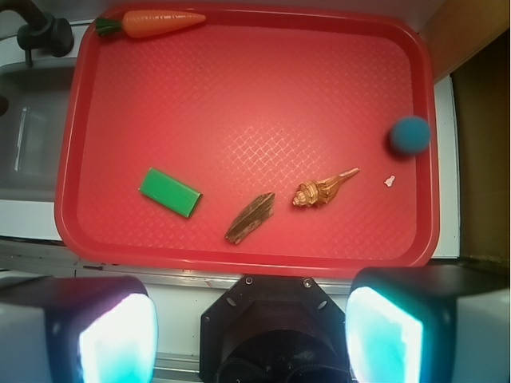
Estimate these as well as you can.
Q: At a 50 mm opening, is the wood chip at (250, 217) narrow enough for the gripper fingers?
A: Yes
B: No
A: A
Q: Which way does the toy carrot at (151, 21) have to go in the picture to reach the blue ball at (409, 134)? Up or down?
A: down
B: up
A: A
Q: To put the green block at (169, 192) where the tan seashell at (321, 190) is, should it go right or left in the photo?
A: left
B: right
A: B
